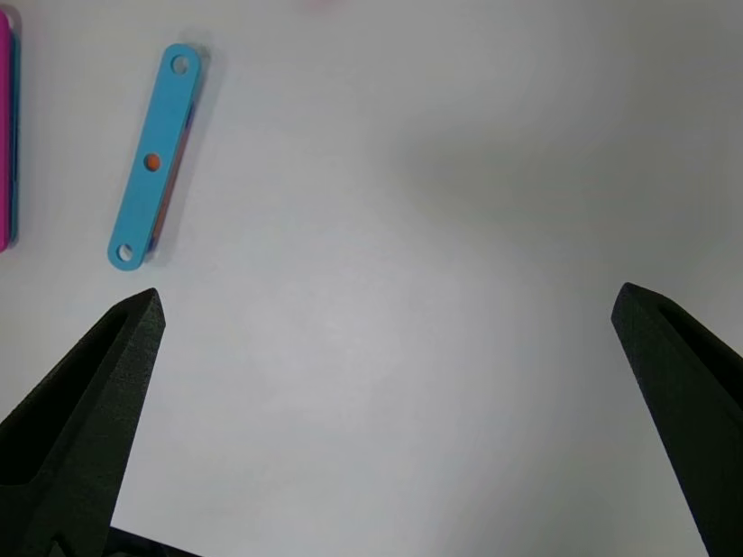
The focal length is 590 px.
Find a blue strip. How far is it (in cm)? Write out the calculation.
Position in the image: (177, 86)
Endpoints: (124, 269), (187, 46)
Size in pixels = √((187 − 124)² + (269 − 46)²) = 232 px
True size ≈ 11.8 cm
Depth = focal length × true size / size in pixels = 590 × 11.8 / 232 = 30.0 cm
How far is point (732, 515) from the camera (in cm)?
9.2
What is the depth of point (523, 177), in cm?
29.0
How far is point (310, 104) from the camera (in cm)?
29.9
